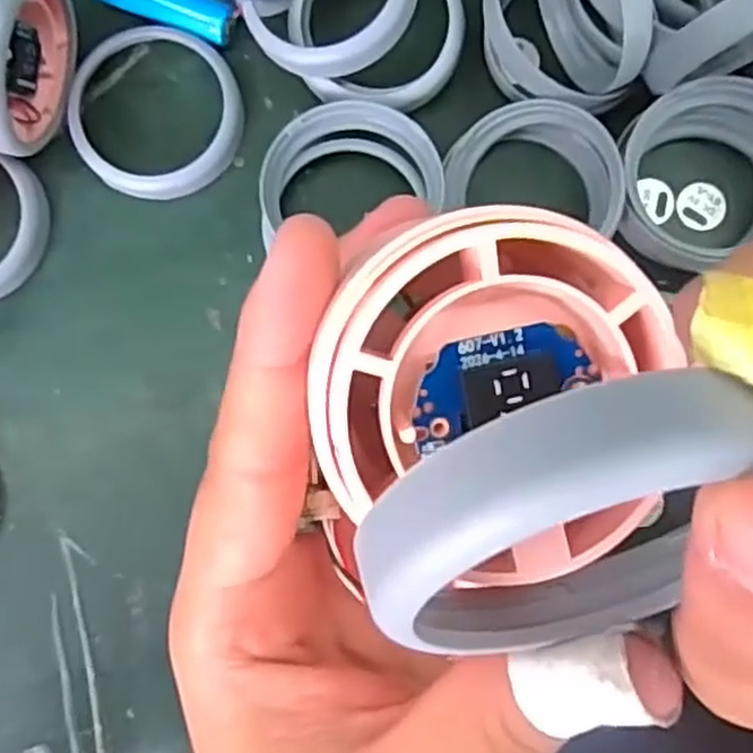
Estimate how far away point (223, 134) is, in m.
0.272
